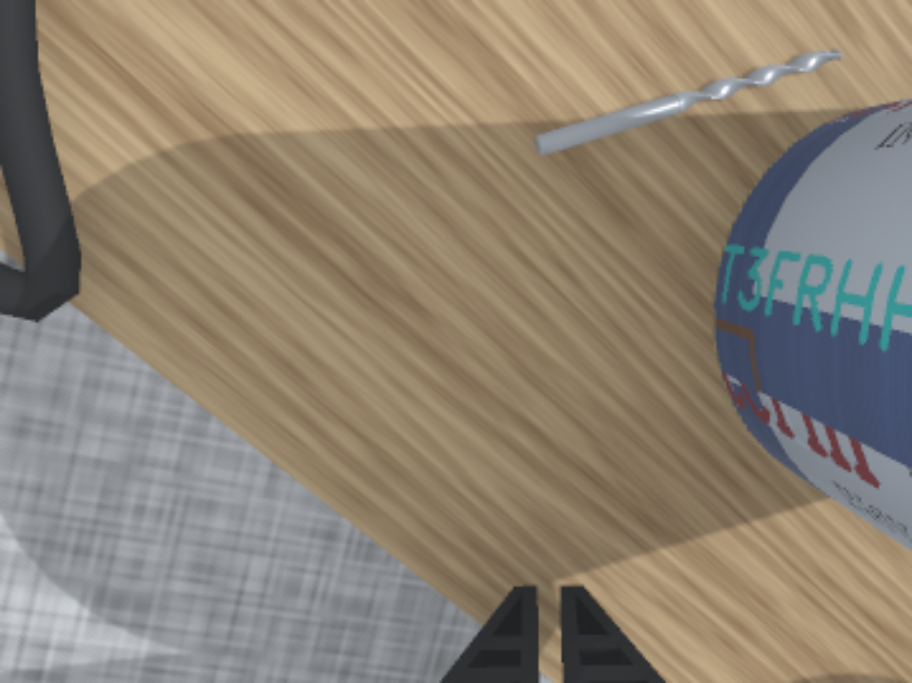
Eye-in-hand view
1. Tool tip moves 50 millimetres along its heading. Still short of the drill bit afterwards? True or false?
false
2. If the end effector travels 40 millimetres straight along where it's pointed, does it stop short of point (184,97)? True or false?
false
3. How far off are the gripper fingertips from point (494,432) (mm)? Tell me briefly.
About 29 millimetres from point (494,432).
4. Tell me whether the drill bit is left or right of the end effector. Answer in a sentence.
The answer is right.
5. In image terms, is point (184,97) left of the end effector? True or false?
true
